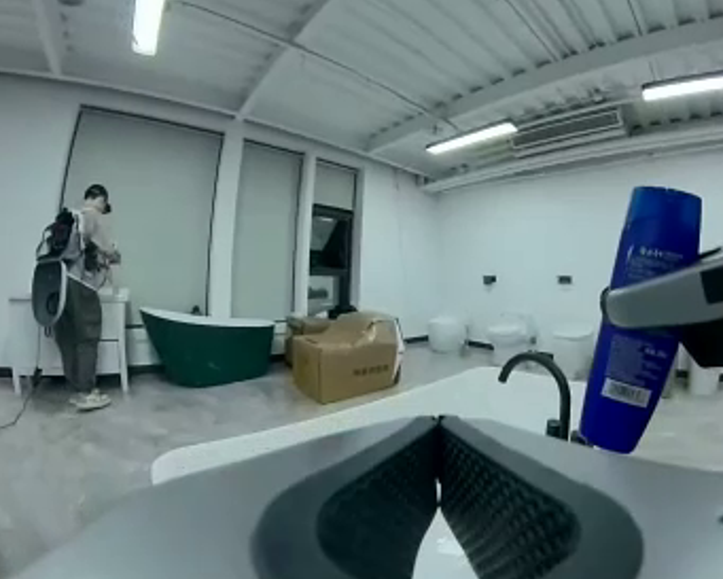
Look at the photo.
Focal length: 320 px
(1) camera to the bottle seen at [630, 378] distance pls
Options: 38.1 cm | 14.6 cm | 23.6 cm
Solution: 14.6 cm
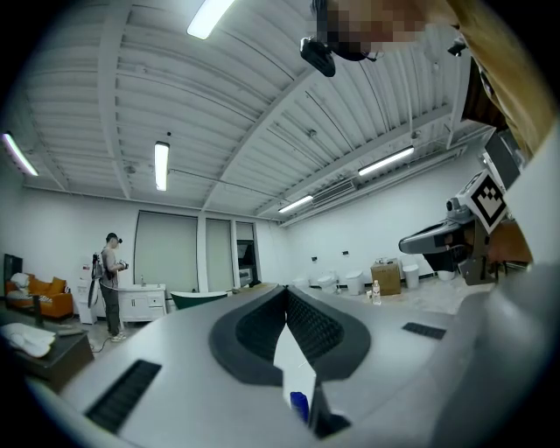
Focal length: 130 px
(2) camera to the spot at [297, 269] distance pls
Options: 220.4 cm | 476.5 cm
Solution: 476.5 cm
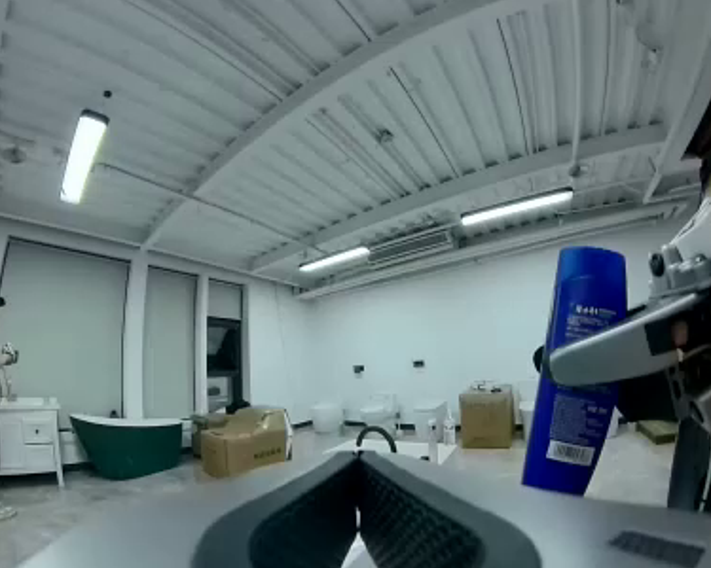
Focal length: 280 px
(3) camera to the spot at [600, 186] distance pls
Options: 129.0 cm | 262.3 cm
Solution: 262.3 cm
